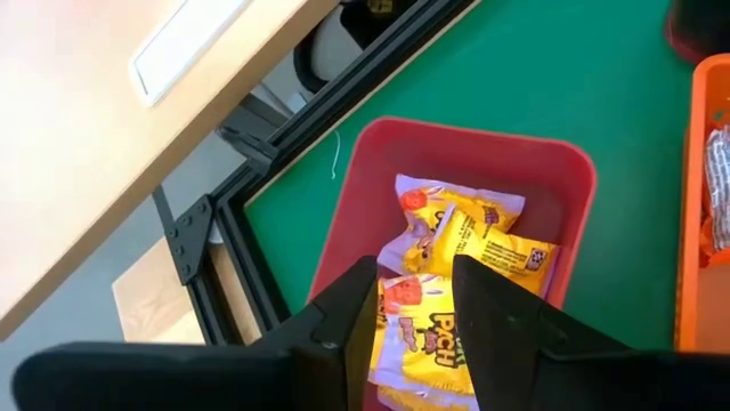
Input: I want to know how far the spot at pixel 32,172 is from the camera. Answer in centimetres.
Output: Maybe 48.8 centimetres.
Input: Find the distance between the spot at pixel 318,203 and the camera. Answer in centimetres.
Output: Maybe 30.8 centimetres.
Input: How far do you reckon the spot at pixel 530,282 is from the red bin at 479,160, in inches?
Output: Estimated: 2.9 inches.
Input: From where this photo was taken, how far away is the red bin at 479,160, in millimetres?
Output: The red bin at 479,160 sits about 215 millimetres away.
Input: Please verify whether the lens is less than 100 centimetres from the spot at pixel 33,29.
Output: Yep
